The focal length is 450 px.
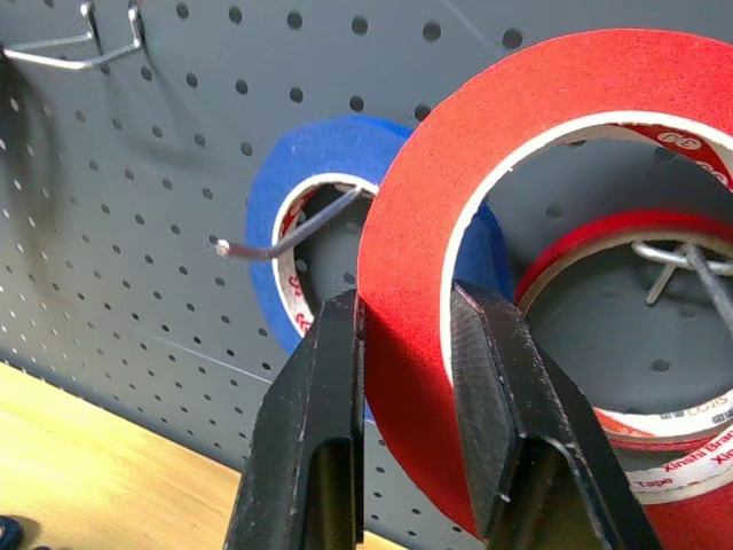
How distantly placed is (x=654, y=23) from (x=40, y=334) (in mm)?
420

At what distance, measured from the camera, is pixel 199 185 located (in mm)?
205

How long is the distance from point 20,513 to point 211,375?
17.0 cm

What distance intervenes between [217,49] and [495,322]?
15.2 centimetres

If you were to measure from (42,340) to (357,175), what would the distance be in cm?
34.1

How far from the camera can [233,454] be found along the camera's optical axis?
319 millimetres

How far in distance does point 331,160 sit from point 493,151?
7.1 centimetres

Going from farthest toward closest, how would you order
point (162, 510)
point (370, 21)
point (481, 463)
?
point (162, 510)
point (370, 21)
point (481, 463)

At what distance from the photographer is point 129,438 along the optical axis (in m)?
0.34

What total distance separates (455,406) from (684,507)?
6.0 cm

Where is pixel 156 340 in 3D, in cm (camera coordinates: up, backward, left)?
(-4.3, -28.6, 12.9)

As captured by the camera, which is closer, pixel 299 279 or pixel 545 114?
pixel 545 114

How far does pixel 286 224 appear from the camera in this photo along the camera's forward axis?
16.9cm

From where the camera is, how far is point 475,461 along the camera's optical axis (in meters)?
0.07

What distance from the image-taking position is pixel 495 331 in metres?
0.07

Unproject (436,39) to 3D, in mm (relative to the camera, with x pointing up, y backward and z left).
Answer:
(71, -138, -23)

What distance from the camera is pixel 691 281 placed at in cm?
13.7

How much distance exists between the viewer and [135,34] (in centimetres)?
17.8

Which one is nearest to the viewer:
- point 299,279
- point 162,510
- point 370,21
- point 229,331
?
point 370,21

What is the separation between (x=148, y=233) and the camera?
9.31 inches

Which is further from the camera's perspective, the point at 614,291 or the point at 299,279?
the point at 299,279

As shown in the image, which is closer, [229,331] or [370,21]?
[370,21]

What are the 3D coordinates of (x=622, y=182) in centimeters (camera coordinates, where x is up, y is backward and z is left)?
(2.6, -13.0, -7.5)
